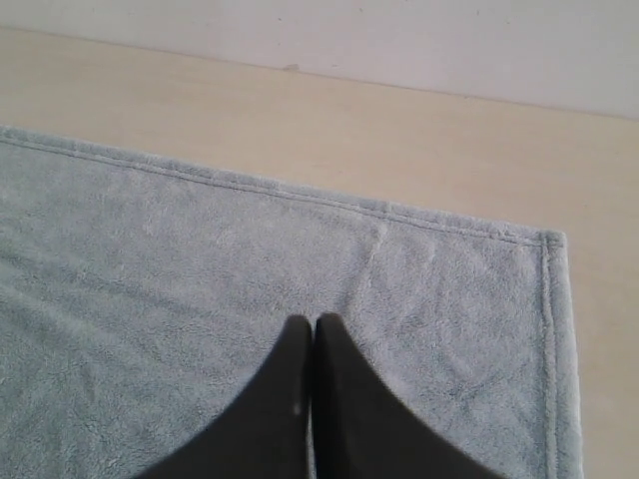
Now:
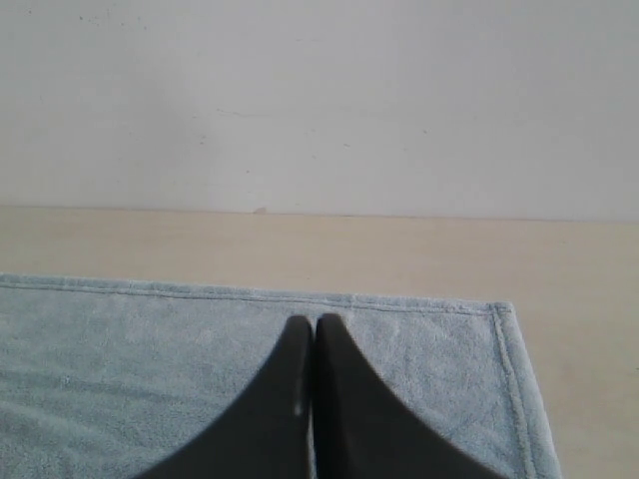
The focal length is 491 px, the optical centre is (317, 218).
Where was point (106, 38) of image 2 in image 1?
out of view
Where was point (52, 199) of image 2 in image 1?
[56, 26]
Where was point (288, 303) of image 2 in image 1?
[316, 206]
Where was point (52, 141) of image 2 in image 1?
out of view
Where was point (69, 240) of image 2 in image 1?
[78, 87]
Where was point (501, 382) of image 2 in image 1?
[537, 335]
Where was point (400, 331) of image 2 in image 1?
[436, 257]
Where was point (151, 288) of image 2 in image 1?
[168, 166]
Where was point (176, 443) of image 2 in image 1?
[195, 363]
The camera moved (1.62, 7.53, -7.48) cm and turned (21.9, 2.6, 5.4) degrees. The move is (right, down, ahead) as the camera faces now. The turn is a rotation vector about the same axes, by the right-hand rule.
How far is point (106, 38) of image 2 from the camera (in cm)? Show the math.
Same point in image 1: out of view, so can't triangulate
Depth ≈ 68.3 cm
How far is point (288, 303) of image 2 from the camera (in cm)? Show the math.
Same point in image 1: (316, 206)
Lens distortion: small
Corrected for the turn = (316, 206) rotated by (-21.9, -2.6, -5.4) degrees = (301, 403)
Disparity in y = 403 - 303 = 100 px
Pixels from centre = 403 - 218 = 185 px
Depth = (focal length * move down - pixels from centre * move ahead) / disparity = (491 * 7.53 - 185 * (-7.48)) / 100 = (3697.23 - (-1383.8)) / 100 = 5081.03 / 100 = 50.8 cm
